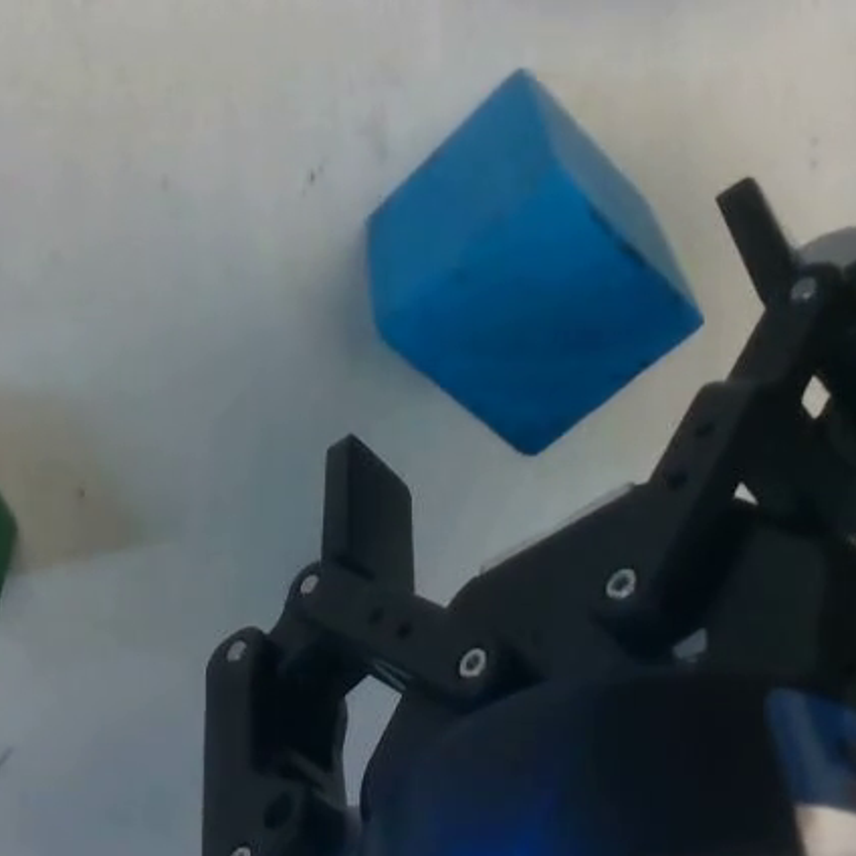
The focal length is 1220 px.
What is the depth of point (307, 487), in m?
0.334
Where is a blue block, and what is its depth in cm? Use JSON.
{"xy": [527, 255], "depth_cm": 23.7}
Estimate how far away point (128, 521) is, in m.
0.338
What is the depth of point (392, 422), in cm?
32.2
